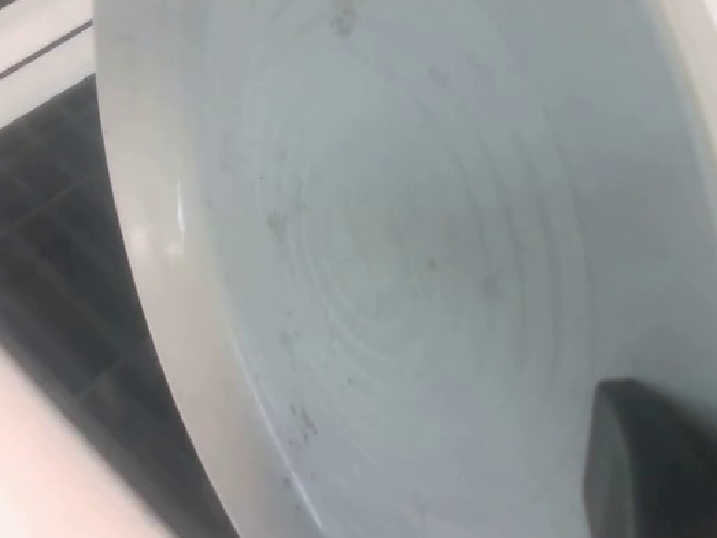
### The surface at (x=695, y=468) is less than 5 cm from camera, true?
nope

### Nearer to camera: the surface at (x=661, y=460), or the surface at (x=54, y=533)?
the surface at (x=661, y=460)

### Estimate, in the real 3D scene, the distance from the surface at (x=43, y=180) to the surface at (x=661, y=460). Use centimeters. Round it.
54 cm

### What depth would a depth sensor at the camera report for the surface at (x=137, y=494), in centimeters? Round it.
49 cm

